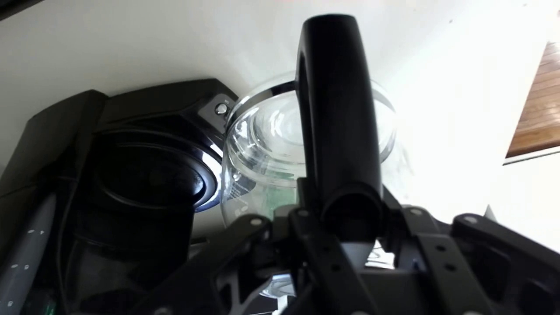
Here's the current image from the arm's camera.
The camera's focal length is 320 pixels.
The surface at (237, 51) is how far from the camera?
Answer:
11.4 inches.
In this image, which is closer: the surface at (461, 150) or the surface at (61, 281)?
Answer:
The surface at (61, 281).
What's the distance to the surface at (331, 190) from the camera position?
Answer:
5.1 inches.
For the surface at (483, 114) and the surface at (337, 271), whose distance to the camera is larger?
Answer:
The surface at (483, 114).
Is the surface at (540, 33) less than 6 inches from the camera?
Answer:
No.
